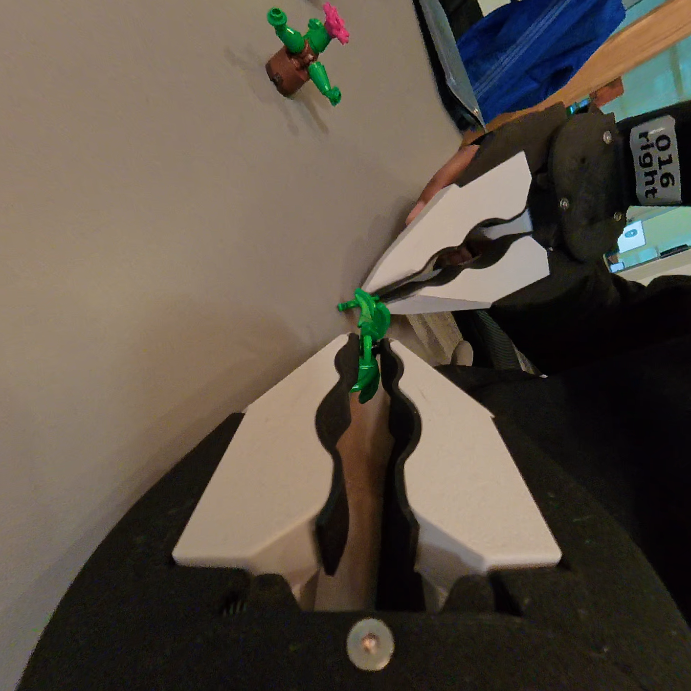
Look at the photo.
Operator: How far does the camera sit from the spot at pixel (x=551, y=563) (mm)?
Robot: 58
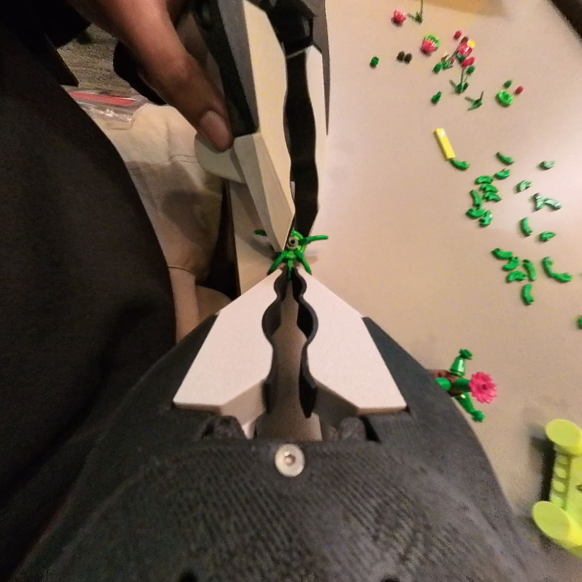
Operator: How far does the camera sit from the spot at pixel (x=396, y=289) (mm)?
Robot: 174
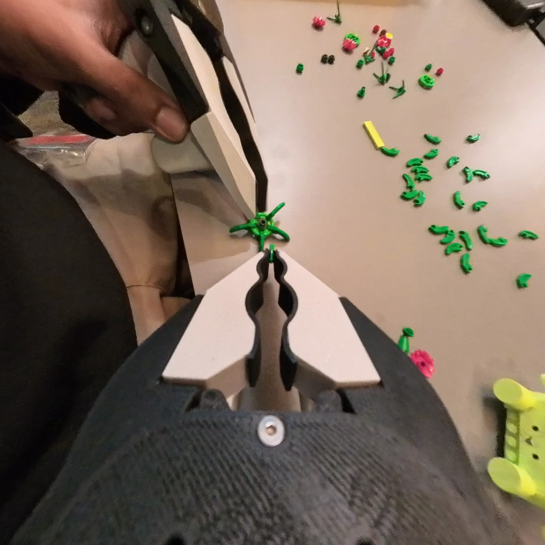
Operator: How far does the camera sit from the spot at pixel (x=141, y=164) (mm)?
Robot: 226
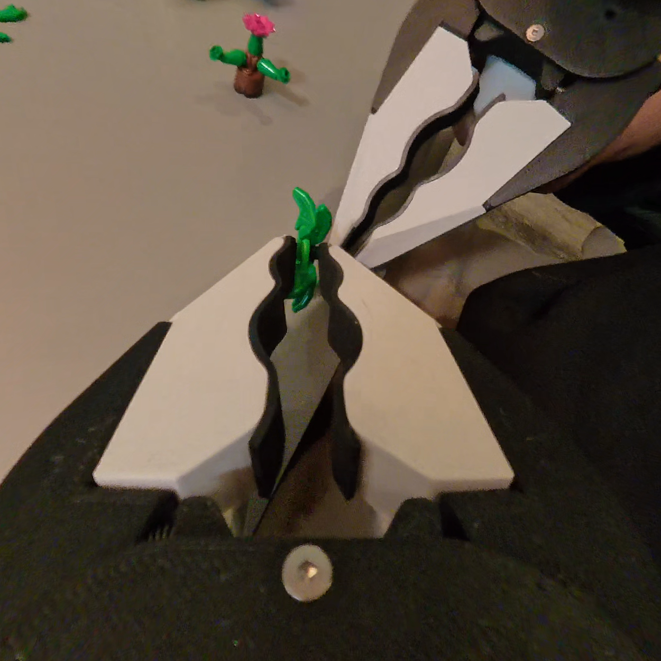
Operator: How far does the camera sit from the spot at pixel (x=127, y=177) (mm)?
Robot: 175
